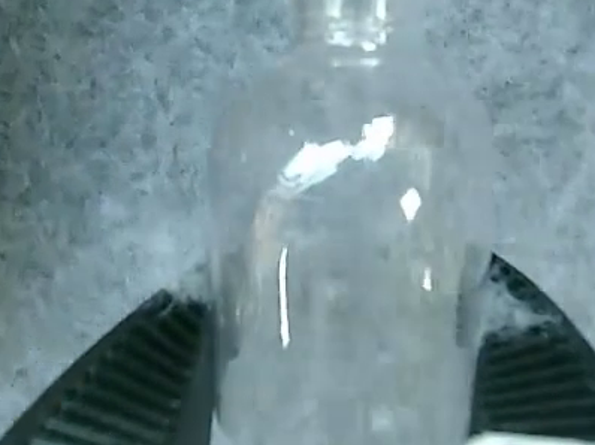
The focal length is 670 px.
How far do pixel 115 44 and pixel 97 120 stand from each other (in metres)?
0.019

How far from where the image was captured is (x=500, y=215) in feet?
0.516

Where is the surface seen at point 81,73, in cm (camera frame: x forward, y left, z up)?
(14.8, 4.8, 3.3)

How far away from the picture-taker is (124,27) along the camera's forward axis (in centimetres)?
14.2

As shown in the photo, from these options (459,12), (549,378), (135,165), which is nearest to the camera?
(549,378)

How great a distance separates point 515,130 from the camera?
0.482 feet

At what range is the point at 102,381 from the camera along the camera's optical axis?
0.318 ft

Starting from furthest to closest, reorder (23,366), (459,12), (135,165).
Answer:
(23,366) → (135,165) → (459,12)

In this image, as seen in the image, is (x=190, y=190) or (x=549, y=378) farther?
(x=190, y=190)

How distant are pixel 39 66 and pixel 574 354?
121 millimetres

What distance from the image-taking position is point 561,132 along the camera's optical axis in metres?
0.146

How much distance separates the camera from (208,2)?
13.8cm

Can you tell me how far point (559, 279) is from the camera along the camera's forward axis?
6.46 inches

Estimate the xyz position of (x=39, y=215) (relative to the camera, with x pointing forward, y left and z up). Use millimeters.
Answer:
(166, 63, 2)

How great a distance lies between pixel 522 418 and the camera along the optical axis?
3.55 inches

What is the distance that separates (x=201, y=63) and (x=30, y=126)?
43 millimetres

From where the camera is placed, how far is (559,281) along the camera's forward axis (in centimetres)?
16.4

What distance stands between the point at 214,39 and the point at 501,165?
0.228 ft

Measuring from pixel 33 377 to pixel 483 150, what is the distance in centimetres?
13.4

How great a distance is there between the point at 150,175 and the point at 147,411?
0.076 m

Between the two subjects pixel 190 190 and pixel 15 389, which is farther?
pixel 15 389

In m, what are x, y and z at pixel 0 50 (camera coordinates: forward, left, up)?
(0.146, 0.065, 0.038)

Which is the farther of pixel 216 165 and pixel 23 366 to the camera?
pixel 23 366
